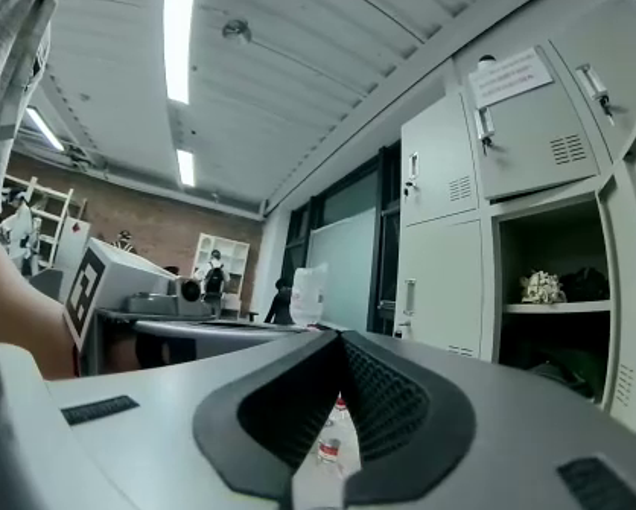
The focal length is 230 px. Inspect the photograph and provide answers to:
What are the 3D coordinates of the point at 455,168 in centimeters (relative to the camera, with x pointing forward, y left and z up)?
(54.3, -38.5, 23.5)

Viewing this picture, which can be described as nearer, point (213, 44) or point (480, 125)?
point (480, 125)

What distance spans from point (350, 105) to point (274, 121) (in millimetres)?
908

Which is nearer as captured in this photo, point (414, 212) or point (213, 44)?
point (414, 212)

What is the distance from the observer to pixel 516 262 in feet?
1.65

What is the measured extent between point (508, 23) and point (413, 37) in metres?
0.75

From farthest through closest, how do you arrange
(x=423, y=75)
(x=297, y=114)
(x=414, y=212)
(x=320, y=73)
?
(x=297, y=114)
(x=320, y=73)
(x=423, y=75)
(x=414, y=212)

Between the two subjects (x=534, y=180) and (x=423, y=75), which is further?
(x=423, y=75)

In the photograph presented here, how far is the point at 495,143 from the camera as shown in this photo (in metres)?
0.40

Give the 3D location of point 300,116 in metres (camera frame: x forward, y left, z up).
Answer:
(2.230, 0.223, 1.494)

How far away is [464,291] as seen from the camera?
490 mm

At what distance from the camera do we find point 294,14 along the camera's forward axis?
1.13 meters

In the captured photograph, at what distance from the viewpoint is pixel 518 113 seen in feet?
1.13

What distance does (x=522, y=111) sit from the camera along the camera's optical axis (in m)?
0.34

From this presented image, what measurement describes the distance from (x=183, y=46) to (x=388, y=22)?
60.69 inches

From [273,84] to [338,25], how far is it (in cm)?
86.4

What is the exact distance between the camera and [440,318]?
543 mm

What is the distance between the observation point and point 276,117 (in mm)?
2285

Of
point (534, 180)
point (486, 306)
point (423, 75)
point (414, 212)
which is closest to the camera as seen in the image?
point (534, 180)

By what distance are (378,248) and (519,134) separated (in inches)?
69.89

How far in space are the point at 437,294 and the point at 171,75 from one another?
2.39 metres

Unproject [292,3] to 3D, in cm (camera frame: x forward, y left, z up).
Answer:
(104.6, 24.0, 171.8)

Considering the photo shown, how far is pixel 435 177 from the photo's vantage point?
60.6cm
